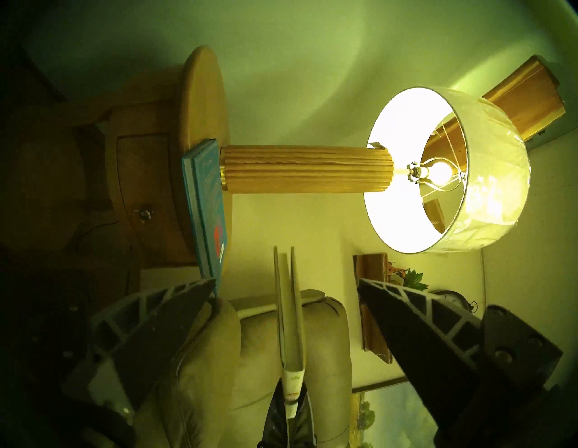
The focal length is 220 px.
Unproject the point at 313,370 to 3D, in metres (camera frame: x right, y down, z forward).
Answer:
(0.094, 0.536, 0.750)

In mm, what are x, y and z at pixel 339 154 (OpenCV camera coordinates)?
(128, -167, 527)

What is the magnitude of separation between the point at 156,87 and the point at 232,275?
3.630 ft

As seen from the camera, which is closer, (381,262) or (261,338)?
(261,338)

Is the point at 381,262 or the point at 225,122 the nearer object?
the point at 225,122

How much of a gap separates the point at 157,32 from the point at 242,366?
0.974 m

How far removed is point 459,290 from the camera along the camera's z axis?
4.856 feet

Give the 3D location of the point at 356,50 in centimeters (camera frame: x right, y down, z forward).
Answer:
(19.9, -49.8, 56.9)

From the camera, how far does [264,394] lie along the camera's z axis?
2.159 ft

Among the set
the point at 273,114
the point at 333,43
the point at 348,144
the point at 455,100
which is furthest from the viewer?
the point at 348,144

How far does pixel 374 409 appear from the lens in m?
1.202

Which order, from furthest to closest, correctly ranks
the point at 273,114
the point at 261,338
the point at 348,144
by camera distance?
the point at 348,144 > the point at 273,114 > the point at 261,338

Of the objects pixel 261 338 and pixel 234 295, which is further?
pixel 234 295

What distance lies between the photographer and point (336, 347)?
802mm

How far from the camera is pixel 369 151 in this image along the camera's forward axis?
0.543 m

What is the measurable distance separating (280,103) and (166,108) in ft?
2.023

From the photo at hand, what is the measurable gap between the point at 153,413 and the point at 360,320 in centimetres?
133.3

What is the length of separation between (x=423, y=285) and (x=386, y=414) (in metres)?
0.890

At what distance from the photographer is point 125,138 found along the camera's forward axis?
0.272m

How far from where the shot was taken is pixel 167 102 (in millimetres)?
282

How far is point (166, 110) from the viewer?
28.0 cm

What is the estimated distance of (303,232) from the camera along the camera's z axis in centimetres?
138.0

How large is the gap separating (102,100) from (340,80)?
692 mm
